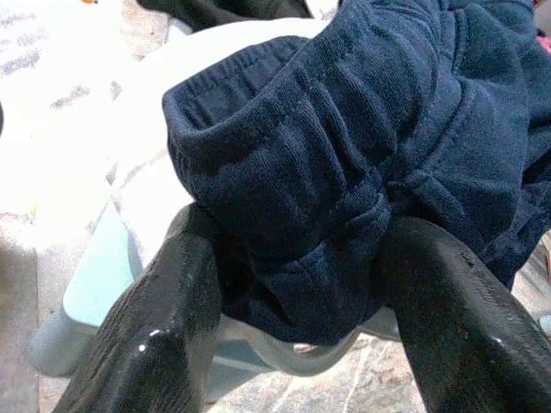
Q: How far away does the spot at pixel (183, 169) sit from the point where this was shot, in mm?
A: 84 millimetres
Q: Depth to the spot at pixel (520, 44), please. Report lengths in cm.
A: 12.3 centimetres
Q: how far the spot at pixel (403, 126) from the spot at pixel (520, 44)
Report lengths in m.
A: 0.074 metres
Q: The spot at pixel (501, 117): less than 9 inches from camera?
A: yep
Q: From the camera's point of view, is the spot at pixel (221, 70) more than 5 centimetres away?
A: yep
